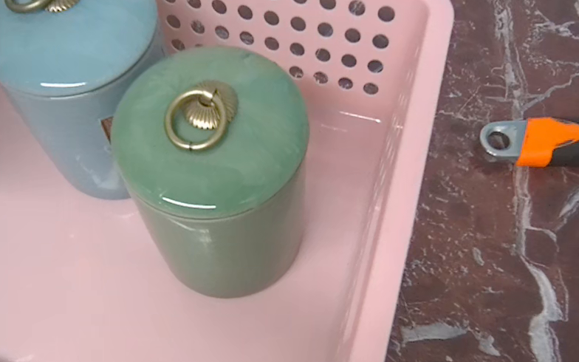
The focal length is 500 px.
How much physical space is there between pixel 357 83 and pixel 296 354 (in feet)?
0.485

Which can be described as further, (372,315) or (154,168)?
(154,168)

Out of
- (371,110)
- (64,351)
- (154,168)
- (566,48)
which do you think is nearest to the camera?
(154,168)

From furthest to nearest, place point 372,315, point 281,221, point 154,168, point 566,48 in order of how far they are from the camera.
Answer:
point 566,48 > point 281,221 > point 154,168 > point 372,315

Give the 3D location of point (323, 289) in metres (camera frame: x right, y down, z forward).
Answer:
(0.018, 0.054, 0.259)

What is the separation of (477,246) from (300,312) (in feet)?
0.344

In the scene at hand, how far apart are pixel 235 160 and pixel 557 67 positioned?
25.2 cm

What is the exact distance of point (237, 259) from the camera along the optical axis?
0.731 feet

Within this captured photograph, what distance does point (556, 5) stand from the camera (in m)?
0.371

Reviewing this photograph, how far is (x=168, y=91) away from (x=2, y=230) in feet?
0.476

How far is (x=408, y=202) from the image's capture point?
193mm

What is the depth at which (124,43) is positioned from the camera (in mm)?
226

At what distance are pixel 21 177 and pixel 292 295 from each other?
17.2 centimetres

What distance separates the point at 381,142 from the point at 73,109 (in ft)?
0.558

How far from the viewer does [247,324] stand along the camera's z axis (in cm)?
24.9

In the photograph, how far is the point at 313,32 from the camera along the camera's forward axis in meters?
0.284

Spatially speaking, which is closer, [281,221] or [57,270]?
[281,221]

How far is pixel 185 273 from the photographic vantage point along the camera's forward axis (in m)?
0.243

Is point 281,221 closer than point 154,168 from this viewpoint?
No

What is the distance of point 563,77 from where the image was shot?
33.9 centimetres

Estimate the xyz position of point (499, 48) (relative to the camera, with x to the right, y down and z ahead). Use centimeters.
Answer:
(13.8, -7.7, 35.1)

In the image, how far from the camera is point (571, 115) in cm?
32.3

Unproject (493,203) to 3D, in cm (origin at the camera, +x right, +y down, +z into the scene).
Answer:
(11.7, 1.4, 29.0)
